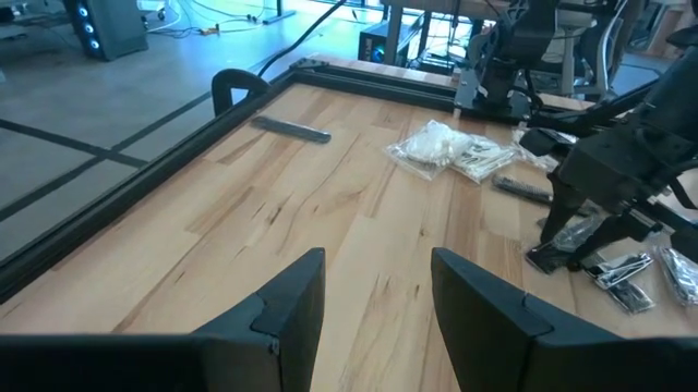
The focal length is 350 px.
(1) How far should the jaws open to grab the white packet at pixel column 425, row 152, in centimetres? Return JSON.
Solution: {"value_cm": 8.1}
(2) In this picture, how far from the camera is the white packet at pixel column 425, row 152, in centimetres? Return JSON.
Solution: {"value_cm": 46.5}
